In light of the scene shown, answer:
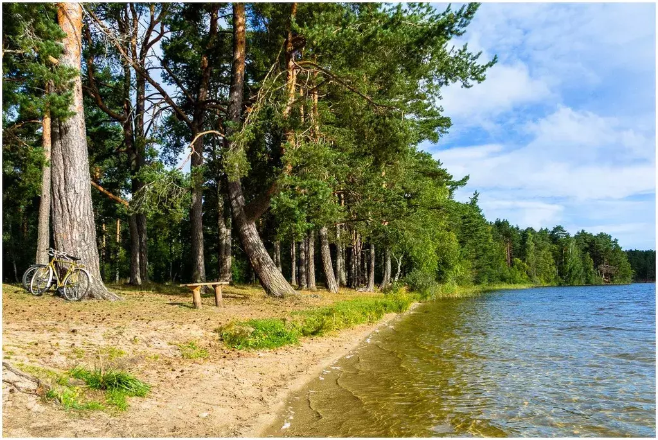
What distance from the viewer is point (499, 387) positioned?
7906 millimetres

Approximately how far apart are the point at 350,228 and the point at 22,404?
2279 centimetres

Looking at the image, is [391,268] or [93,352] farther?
[391,268]

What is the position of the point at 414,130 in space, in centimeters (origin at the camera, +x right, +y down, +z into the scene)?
(344, -360, 1795)

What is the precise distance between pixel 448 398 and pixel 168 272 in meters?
44.9

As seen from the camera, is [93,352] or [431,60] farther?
[431,60]

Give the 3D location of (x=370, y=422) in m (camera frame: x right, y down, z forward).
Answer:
(0.55, 2.68, 5.93)

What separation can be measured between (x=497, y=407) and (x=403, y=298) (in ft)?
57.9

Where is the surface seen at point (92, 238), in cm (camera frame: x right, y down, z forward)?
(-635, 50, 1202)

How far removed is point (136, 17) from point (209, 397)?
1736 cm

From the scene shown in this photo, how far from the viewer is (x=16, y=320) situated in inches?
316

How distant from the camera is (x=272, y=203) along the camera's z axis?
557 inches

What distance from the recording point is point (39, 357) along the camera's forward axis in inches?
237

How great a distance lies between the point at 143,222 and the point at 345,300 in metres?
10.4

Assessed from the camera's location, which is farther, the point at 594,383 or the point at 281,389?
the point at 594,383

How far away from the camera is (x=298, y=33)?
14344 mm

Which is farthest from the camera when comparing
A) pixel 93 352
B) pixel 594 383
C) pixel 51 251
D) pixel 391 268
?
pixel 391 268

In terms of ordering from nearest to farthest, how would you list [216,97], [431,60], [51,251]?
[51,251], [431,60], [216,97]

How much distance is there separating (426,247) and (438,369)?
28.9 m

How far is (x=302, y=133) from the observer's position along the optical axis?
14.4m

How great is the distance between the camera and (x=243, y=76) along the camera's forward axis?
16297 millimetres

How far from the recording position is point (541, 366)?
392 inches

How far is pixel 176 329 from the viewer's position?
891cm
